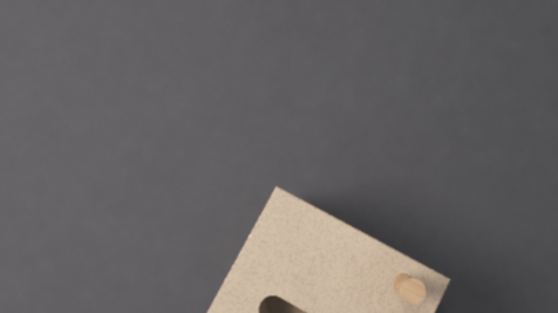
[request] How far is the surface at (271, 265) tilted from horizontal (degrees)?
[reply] 0
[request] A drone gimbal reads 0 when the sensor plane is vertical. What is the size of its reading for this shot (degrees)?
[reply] 78
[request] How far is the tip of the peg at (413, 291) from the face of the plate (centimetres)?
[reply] 3.1
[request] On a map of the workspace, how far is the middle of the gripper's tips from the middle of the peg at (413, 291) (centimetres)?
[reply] 3.9
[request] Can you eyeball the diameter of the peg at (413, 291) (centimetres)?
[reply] 1.0
